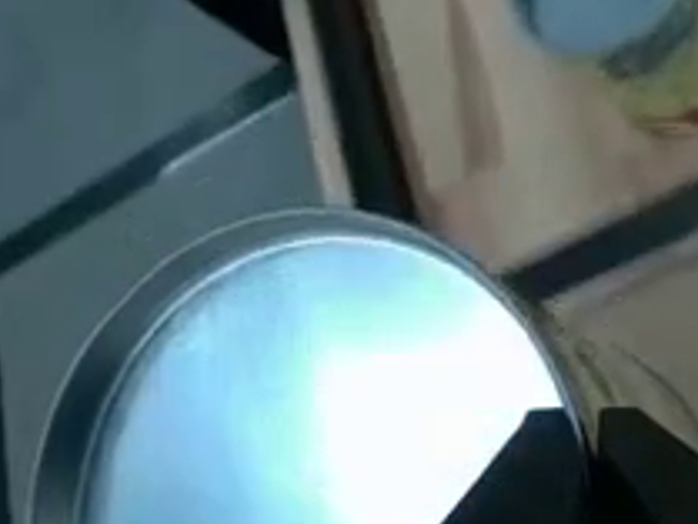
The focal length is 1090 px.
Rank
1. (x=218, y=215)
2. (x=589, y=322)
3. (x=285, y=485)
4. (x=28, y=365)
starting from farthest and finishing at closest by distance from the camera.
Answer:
1. (x=28, y=365)
2. (x=218, y=215)
3. (x=589, y=322)
4. (x=285, y=485)

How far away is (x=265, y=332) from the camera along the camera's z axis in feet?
0.43

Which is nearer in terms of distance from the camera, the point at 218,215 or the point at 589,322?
the point at 589,322

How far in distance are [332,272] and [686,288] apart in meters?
0.13

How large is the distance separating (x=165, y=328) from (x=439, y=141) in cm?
35.0

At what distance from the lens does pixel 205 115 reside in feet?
6.16

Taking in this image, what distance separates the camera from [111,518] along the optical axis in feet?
0.45

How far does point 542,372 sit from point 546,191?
0.33 m

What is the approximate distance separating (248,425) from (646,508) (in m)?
0.06

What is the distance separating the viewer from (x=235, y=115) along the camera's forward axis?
1.83 m

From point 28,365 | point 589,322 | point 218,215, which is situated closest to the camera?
point 589,322

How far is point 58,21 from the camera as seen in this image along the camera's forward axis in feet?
7.24

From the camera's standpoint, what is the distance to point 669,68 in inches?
14.08

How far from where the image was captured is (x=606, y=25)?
0.35 m

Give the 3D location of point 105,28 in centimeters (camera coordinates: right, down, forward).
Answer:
(-44.9, -44.0, 211.0)

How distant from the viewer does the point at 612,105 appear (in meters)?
0.43

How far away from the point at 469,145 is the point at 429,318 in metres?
0.35

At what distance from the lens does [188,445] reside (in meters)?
0.14

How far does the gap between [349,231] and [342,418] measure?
0.85 inches

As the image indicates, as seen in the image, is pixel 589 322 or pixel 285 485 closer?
pixel 285 485

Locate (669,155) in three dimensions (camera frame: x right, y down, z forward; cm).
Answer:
(12.4, -4.1, 40.7)

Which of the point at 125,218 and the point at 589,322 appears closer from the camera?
the point at 589,322

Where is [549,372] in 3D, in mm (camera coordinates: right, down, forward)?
(20, 11, 108)
